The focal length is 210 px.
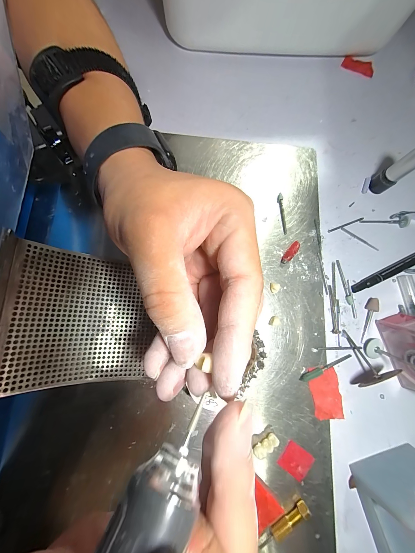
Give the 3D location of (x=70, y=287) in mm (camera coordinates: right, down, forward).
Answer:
(-104, 8, 161)

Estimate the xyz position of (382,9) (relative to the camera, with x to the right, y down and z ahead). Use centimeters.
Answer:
(18.5, -28.2, 22.2)

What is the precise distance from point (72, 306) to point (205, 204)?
0.131 m

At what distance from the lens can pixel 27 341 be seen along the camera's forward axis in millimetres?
139

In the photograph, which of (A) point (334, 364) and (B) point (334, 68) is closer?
(A) point (334, 364)

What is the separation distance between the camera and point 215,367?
8.2cm

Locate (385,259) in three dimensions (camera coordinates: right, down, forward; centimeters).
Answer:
(18.5, -1.8, 21.9)

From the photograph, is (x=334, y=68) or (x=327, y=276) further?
(x=334, y=68)

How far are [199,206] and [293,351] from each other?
0.162 meters

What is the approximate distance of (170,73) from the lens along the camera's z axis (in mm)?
277

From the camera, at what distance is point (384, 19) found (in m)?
0.233

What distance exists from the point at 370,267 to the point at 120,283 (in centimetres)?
24.5

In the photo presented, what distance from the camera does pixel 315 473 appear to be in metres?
0.178

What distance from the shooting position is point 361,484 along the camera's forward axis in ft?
0.557

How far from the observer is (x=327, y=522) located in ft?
0.562

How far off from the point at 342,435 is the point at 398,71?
432 mm

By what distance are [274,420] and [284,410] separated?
1.2 cm

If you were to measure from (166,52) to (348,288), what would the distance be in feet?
1.185

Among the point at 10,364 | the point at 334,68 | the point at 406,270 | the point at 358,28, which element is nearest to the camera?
the point at 10,364

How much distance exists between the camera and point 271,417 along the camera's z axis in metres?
0.184

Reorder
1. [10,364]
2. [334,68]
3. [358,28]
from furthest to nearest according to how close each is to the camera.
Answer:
[334,68]
[358,28]
[10,364]

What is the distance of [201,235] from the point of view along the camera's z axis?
0.349 ft

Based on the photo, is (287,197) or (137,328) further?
(287,197)
